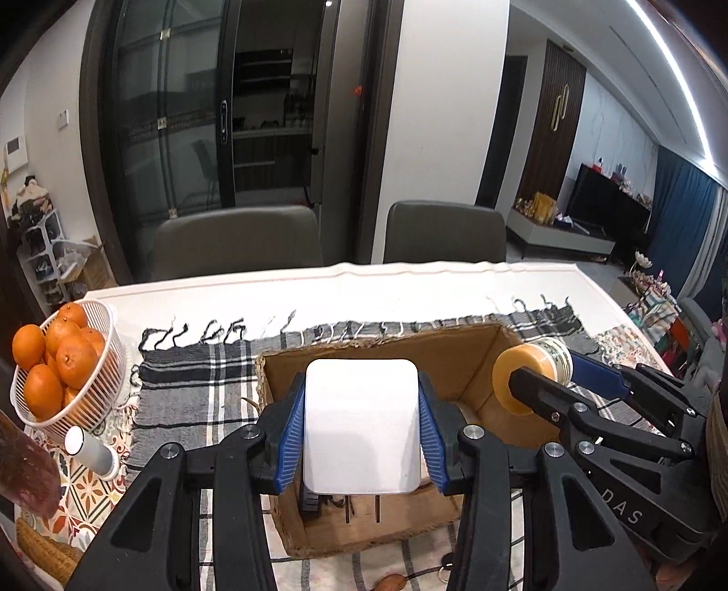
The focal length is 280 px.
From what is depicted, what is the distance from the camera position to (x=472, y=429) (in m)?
0.076

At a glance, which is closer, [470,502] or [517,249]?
[470,502]

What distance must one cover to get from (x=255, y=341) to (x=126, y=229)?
1494mm

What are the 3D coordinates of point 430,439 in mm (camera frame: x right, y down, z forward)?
(23, 44, 84)

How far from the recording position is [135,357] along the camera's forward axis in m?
0.337

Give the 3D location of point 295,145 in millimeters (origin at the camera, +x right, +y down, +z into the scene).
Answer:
(-716, -1799, 2636)

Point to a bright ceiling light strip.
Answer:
(682, 77)

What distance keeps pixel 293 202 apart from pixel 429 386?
2.827m

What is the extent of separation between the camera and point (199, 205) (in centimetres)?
122.4

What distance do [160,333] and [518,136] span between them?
122.86 inches

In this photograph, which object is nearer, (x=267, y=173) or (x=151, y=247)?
(x=151, y=247)

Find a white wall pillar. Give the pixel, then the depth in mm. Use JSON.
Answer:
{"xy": [437, 114], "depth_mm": 1078}

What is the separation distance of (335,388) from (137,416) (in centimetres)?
35.4

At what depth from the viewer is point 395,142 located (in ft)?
3.771

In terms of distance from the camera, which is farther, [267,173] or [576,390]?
[267,173]

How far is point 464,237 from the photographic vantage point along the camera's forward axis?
2.220 ft

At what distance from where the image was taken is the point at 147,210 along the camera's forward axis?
1.132 m

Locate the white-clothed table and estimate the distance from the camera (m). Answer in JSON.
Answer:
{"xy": [410, 282], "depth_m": 0.555}

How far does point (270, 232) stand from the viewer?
52.7 centimetres

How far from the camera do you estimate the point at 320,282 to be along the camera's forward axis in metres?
0.528
